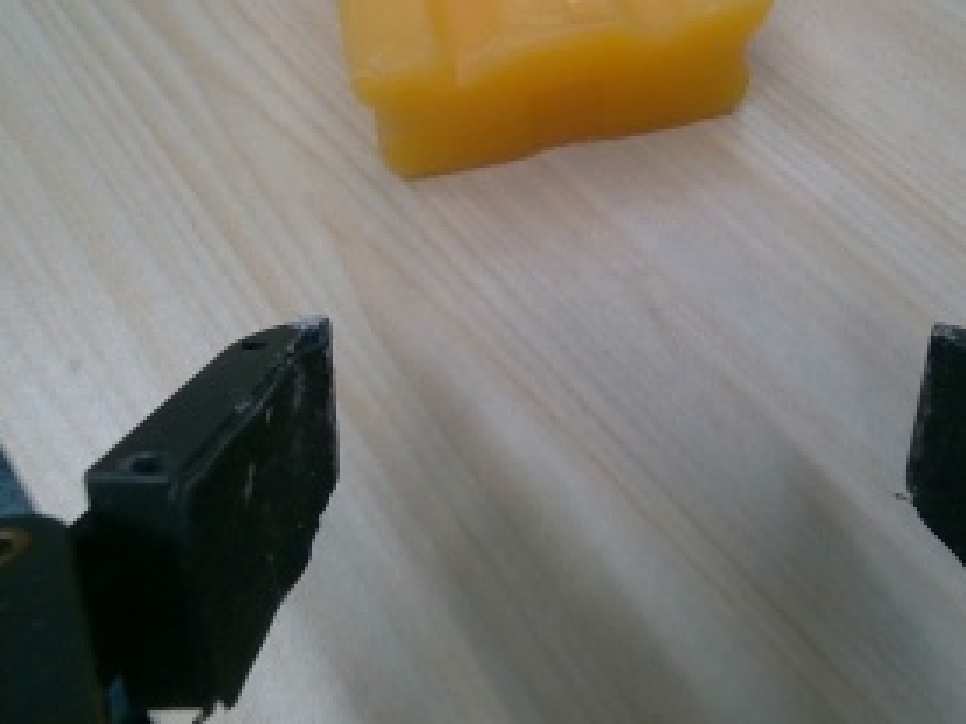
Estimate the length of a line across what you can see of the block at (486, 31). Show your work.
Real size ≈ 7.1 cm
Opposite edges: (341, 31), (754, 31)
Apparent size = 754 − 341 = 413 px
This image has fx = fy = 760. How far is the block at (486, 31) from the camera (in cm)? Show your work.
Depth = focal length × real size / apparent size = 760 × 7.1 / 413 = 13.1 cm
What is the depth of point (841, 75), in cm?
15.0
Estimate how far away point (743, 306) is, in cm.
13.5
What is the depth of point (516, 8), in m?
0.13
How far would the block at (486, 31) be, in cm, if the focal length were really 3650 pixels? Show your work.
Depth = focal length × real size / apparent size = 3650 × 7.1 / 413 = 62.7 cm
